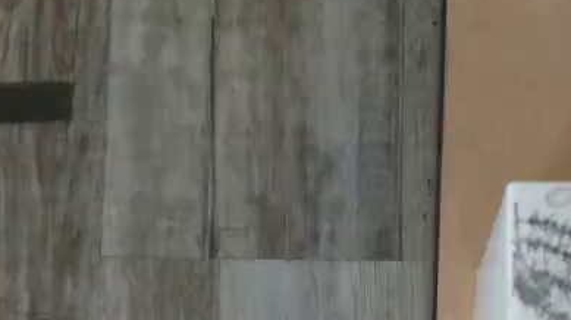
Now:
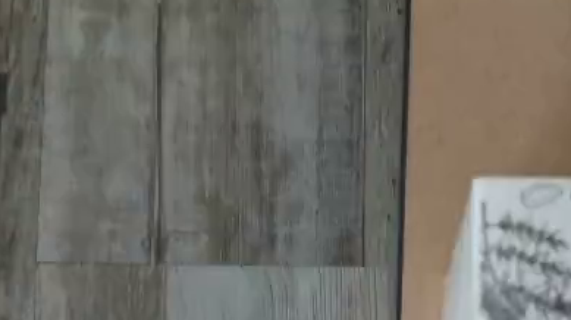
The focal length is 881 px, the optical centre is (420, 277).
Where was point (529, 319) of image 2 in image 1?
[553, 298]
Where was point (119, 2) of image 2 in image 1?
[176, 16]
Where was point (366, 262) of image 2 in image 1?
[403, 256]
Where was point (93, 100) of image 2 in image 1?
[151, 107]
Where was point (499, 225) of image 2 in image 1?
[529, 221]
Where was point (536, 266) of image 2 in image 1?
[559, 255]
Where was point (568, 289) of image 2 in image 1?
out of view
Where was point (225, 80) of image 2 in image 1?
[272, 87]
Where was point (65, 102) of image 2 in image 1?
[126, 109]
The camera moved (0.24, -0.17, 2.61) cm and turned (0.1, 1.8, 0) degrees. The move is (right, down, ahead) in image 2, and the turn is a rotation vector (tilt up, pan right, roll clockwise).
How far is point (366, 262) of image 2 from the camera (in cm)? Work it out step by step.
Same point in image 1: (403, 256)
Lens distortion: small
Corrected for the turn = (403, 256) rotated by (-0.1, -1.8, 0) degrees = (375, 258)
Disparity in x = 375 - 366 = 9 px, too small to triangulate
Estimated depth ~ 37.1 cm
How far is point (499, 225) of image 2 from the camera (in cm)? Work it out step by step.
Same point in image 1: (529, 221)
Lens distortion: small
Corrected for the turn = (529, 221) rotated by (-0.1, -1.8, 0) degrees = (501, 223)
Disparity in x = 501 - 499 = 2 px, too small to triangulate
Estimated depth ~ 11.6 cm
